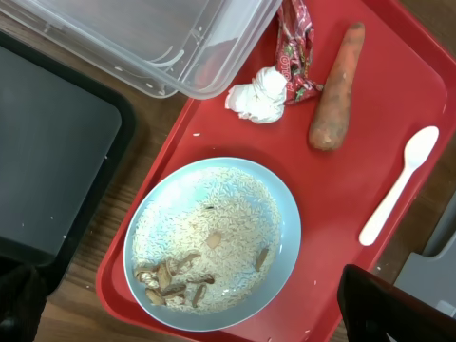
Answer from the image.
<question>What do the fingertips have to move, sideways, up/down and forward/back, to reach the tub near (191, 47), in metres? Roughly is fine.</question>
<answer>Go 0.00 m to the right, 0.05 m up and 0.22 m forward.</answer>
